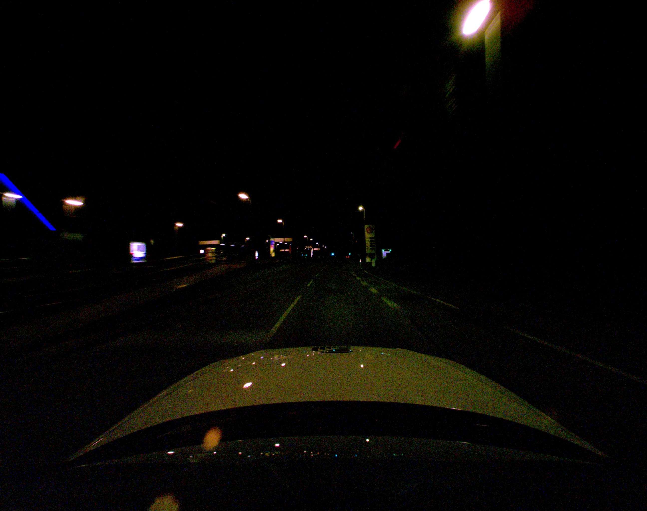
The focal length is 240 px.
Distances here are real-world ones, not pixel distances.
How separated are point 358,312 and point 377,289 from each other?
14.3ft

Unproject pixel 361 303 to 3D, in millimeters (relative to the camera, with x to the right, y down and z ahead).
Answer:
(1016, 1480, 7431)

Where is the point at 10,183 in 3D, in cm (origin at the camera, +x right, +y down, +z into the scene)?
(-3682, -806, 2805)

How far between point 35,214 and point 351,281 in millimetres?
42042

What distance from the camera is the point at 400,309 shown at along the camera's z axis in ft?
21.3

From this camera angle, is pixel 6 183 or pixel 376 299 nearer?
pixel 376 299

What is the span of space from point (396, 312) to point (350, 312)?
117 centimetres

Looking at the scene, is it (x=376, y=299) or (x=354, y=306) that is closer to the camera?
(x=354, y=306)

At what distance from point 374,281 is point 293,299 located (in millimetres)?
6782

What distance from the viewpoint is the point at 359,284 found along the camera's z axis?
41.2 ft

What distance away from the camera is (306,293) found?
9.63m

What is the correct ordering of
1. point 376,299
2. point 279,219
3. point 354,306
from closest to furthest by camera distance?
point 354,306 < point 376,299 < point 279,219

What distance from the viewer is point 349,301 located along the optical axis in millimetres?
7770

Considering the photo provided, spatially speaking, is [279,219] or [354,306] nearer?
[354,306]

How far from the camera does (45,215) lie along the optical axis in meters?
36.9

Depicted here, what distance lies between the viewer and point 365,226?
127 feet

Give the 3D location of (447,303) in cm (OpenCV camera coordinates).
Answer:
(333, 136, 676)

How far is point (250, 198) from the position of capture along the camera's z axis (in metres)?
14.7

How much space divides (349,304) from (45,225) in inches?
1766

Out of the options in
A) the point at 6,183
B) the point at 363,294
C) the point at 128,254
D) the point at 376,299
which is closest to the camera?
the point at 376,299

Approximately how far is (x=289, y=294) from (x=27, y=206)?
136ft

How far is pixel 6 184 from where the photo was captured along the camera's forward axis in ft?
91.3

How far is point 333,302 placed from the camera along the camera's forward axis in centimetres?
769
